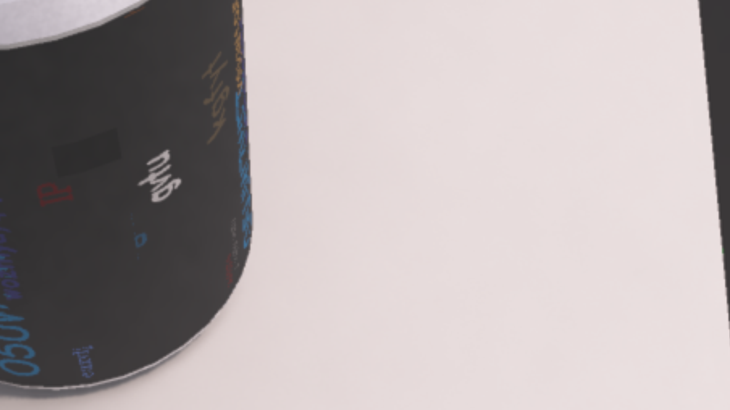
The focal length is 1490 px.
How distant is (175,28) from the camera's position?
226mm

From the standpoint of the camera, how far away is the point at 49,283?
262mm

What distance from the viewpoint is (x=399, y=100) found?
34.2 centimetres

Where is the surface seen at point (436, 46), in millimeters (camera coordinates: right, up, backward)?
(17, 38, -351)

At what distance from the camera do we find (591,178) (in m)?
0.331

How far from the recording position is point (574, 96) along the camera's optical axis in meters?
0.344

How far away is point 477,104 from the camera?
0.342m

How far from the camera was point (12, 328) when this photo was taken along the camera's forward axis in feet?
0.899

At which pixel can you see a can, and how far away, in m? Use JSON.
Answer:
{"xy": [18, 36], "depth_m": 0.210}

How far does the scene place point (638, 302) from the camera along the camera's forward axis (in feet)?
1.027
